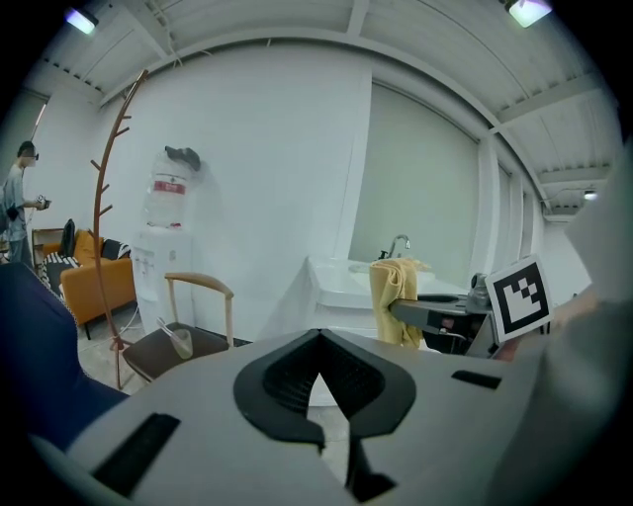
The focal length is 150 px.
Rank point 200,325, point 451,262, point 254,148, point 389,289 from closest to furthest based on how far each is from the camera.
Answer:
point 389,289 → point 254,148 → point 200,325 → point 451,262

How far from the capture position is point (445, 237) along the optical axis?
117.2 centimetres

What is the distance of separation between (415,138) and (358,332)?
164.6 cm

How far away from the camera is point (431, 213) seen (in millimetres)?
1126

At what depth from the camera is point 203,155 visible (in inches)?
30.92

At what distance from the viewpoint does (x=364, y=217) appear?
42.30 inches

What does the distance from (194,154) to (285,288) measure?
107.8 cm

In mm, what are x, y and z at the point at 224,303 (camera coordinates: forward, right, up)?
(943, -653, -357)

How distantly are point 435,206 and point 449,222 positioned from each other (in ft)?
0.825

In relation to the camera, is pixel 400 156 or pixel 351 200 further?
pixel 400 156

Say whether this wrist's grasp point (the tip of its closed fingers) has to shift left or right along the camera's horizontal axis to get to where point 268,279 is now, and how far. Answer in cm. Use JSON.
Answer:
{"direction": "left", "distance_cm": 31.1}

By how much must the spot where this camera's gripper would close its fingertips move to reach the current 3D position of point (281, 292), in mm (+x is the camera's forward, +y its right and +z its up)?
(839, -231, -196)

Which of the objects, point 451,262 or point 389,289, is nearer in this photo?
point 389,289

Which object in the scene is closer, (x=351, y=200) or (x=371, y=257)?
(x=351, y=200)

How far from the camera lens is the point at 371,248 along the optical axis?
1.107 metres

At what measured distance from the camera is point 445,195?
3.674ft

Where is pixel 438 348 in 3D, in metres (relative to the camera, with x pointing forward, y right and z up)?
(0.155, 0.174, -0.134)

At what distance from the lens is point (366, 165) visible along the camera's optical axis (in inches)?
40.40

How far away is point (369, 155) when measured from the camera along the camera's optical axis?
40.05 inches

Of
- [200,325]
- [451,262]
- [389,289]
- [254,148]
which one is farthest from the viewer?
[451,262]

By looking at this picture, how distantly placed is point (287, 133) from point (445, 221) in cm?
154.3

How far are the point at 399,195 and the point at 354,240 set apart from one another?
54.1 centimetres

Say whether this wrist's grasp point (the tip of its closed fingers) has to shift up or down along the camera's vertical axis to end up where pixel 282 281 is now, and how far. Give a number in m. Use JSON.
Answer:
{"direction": "down", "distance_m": 0.122}

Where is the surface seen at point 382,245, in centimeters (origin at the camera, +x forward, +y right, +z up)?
(111.3, 52.2, 6.6)

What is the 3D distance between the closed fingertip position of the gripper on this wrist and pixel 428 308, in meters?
0.129

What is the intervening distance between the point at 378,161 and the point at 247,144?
0.969m

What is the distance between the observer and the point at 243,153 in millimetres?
811
